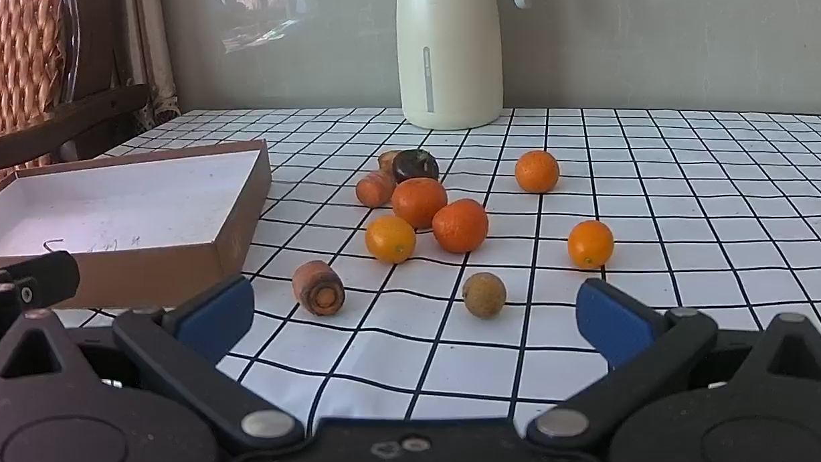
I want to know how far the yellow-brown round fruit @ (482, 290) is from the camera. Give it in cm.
About 26.8 cm from the camera.

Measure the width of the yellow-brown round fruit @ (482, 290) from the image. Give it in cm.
Somewhere near 2.4 cm.

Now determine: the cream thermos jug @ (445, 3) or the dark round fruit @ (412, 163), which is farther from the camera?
The cream thermos jug.

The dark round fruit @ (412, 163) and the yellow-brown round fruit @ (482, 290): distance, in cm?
19.0 cm

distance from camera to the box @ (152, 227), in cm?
Close to 40.4 cm.

